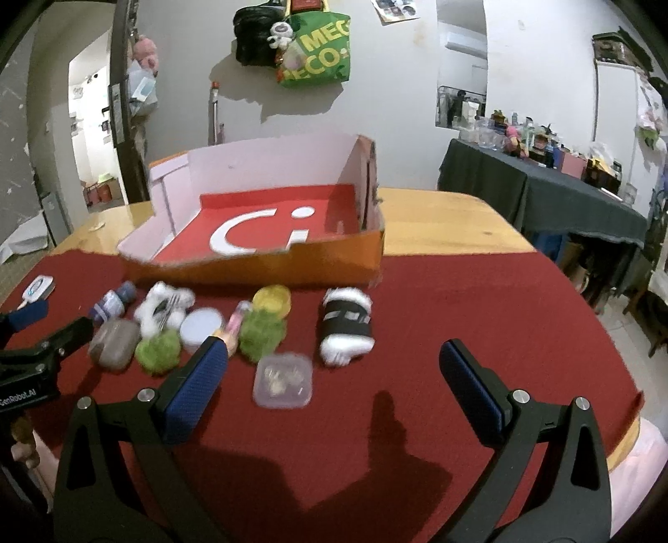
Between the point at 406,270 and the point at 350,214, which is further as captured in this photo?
the point at 350,214

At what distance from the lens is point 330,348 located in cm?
16.3

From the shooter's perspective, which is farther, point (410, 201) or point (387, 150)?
point (387, 150)

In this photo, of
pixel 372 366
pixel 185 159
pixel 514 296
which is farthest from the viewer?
pixel 185 159

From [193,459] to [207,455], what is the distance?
1.1 cm

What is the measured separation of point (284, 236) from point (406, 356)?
0.708 ft

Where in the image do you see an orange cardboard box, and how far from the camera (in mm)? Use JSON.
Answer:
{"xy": [259, 267], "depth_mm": 224}

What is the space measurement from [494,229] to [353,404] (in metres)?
0.346

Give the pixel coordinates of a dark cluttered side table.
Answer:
(563, 196)

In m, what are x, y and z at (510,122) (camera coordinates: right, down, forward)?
(0.860, -0.699, 0.872)

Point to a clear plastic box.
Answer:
(283, 380)

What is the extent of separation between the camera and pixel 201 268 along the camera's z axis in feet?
0.719

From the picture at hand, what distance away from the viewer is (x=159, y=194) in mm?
315

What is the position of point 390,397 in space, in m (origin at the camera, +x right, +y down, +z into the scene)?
(0.036, 0.079, 0.141)

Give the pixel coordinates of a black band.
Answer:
[347, 326]

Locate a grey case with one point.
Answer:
(113, 343)

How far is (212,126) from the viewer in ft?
3.553

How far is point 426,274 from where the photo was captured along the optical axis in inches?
9.44

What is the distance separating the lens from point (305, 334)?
0.629 feet

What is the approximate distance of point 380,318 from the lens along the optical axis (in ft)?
0.639

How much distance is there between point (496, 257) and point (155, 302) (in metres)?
0.384

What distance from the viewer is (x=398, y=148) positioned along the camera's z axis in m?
1.169

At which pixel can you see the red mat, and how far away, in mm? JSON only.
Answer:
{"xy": [479, 317], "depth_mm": 191}
